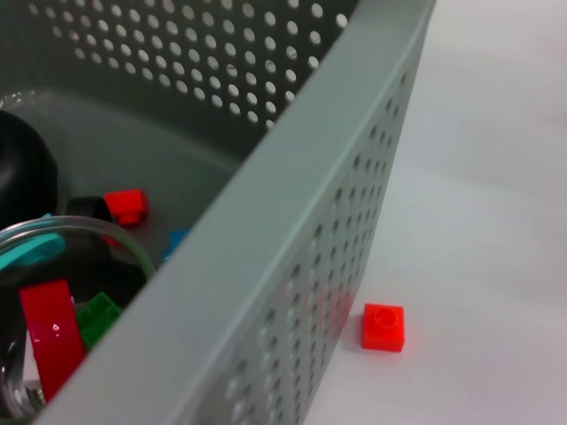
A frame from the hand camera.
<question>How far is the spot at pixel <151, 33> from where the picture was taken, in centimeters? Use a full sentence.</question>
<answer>From the lens, the spot at pixel <151, 33> is about 24.9cm away.</answer>
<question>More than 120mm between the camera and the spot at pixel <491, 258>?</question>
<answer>yes</answer>
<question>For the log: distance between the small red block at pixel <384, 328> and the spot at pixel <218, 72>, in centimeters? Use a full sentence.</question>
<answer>Measured point to point, the small red block at pixel <384, 328> and the spot at pixel <218, 72> are 13.3cm apart.</answer>
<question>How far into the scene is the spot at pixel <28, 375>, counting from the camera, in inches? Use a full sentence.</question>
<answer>The spot at pixel <28, 375> lies at roughly 7.4in from the camera.</answer>
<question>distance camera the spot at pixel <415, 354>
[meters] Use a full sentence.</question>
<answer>The camera is separated from the spot at pixel <415, 354> by 0.217m.</answer>
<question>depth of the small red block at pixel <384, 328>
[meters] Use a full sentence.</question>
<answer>In this image, the depth of the small red block at pixel <384, 328> is roughly 0.213m.</answer>
